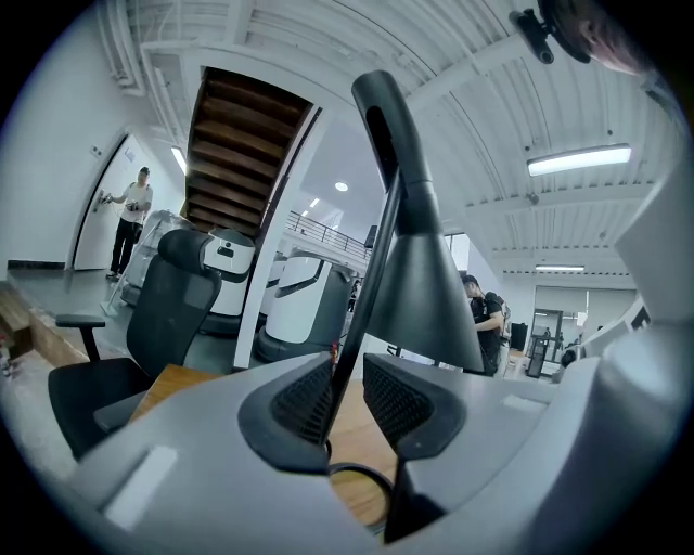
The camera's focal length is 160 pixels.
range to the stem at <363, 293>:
11cm.
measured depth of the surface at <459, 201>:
218cm.
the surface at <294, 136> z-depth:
146cm.
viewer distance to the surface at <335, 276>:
149cm.
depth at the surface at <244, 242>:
149cm.
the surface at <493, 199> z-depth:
187cm.
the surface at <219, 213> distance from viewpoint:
211cm.
